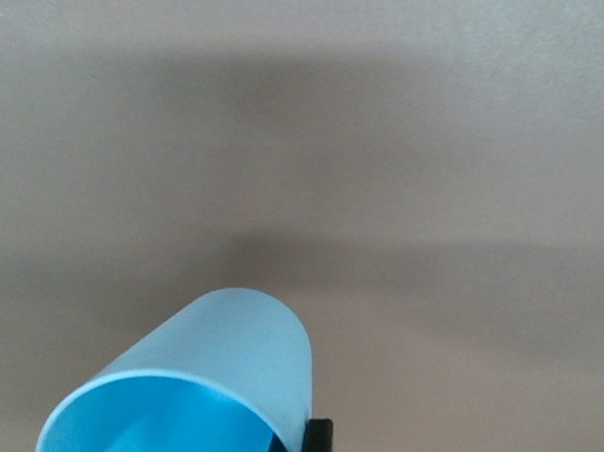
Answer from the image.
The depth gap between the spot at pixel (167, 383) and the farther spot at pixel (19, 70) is 10.1 cm.
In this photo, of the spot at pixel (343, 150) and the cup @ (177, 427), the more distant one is the spot at pixel (343, 150).
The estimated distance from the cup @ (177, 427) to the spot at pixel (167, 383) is 1.7 cm.
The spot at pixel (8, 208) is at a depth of 33.4 cm.
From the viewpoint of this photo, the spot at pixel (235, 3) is 26.9 cm away.
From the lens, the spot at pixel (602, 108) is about 25.1 cm away.
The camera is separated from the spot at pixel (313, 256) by 30.6 cm.
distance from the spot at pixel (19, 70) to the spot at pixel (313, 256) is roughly 19.5 cm
